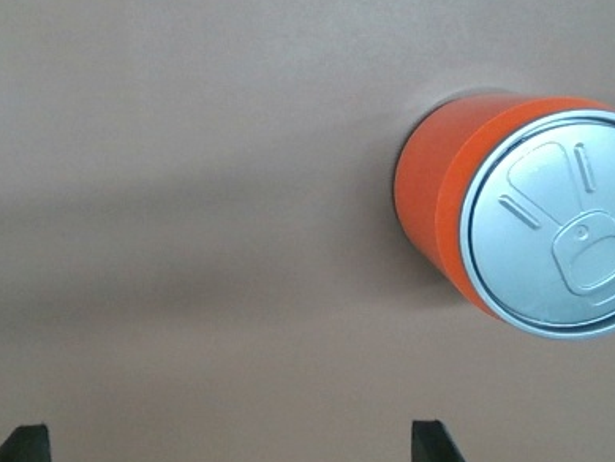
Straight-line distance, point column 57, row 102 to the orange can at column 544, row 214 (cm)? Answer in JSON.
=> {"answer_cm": 46.5}
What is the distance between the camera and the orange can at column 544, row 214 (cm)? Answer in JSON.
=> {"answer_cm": 43.5}
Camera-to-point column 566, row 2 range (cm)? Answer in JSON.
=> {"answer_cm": 60.0}
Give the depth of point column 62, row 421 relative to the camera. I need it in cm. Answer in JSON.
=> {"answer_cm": 67.8}
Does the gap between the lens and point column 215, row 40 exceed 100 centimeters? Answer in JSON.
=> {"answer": false}
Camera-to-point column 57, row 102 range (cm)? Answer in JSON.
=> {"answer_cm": 60.0}
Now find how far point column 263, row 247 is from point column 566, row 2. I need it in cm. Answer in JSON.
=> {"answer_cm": 38.6}
